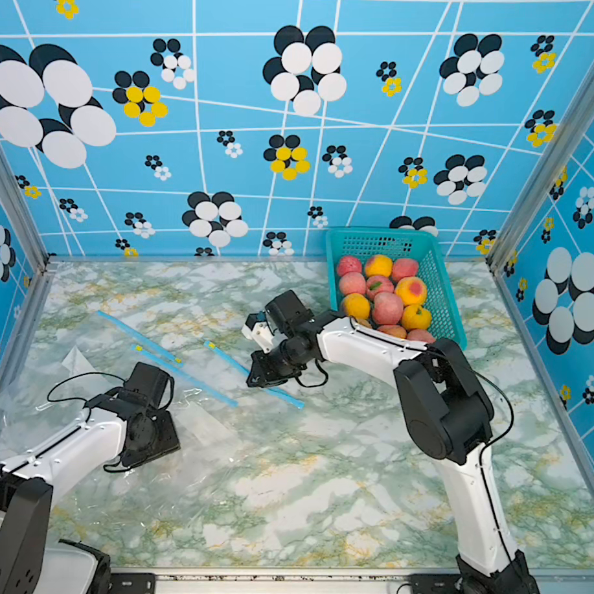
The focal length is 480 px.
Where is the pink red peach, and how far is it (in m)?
(388, 307), 1.048 m
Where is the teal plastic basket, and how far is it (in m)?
(444, 302), 1.022 m
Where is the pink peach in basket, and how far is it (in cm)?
(350, 283), 110.6 cm
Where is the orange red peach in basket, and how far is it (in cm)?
(411, 290), 108.1 cm
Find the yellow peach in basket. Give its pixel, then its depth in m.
(380, 265), 1.142 m
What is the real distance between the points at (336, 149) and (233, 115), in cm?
23.6
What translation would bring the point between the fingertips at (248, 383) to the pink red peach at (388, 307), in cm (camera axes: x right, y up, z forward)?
30.9, 15.6, 6.2
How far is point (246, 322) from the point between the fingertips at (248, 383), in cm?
12.8
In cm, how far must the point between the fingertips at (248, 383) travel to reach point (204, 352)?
12.9
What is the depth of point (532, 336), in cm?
112.1
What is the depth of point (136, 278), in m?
1.193
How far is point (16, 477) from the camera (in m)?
0.465
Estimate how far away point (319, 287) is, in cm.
115.6
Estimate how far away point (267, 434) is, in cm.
92.8
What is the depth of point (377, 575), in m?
0.784
